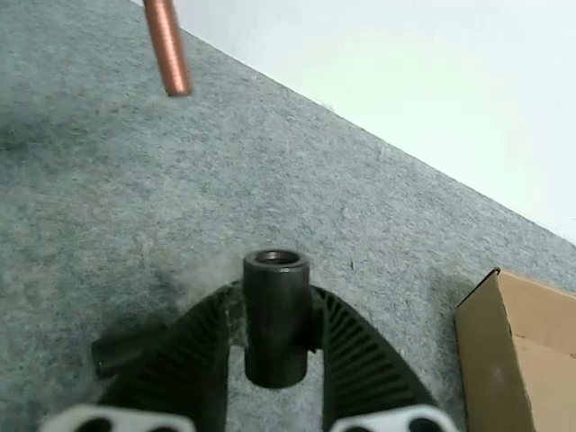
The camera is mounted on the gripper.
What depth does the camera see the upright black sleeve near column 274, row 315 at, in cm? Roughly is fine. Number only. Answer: 11
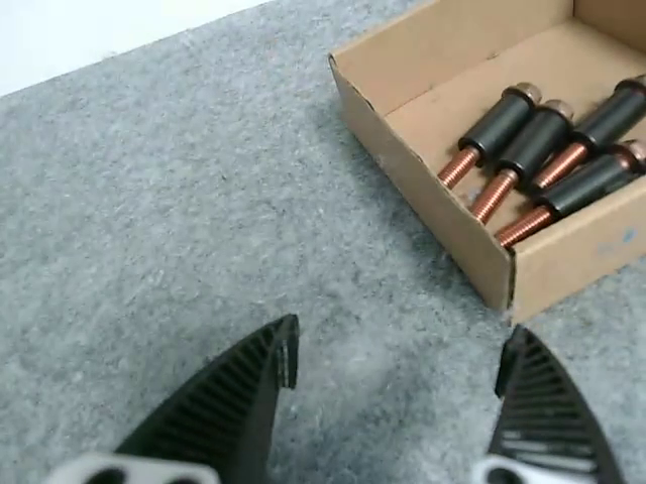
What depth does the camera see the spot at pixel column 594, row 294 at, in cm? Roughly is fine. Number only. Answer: 17
